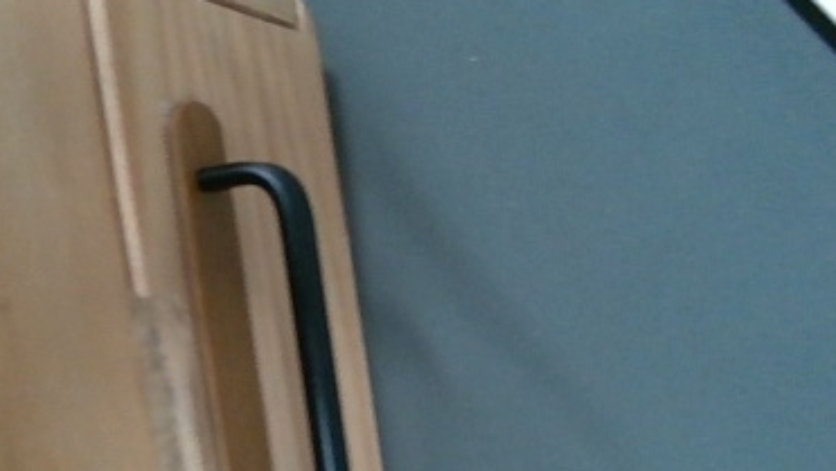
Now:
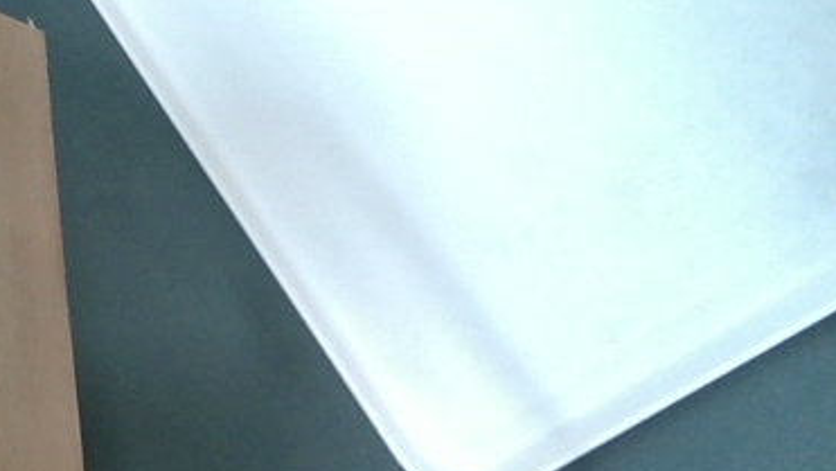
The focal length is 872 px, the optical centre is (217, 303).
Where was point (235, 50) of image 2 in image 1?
out of view
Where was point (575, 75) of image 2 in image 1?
out of view
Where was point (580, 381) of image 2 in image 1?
out of view
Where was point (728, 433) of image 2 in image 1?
out of view
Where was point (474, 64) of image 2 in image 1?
out of view
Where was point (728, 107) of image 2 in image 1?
out of view
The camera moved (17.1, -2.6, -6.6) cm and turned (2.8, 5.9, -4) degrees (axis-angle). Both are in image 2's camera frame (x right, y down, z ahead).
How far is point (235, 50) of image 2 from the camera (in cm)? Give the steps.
In image 1: out of view, so can't triangulate
Depth ≈ 37.6 cm
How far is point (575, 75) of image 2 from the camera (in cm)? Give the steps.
In image 1: out of view, so can't triangulate
Depth ≈ 32.1 cm
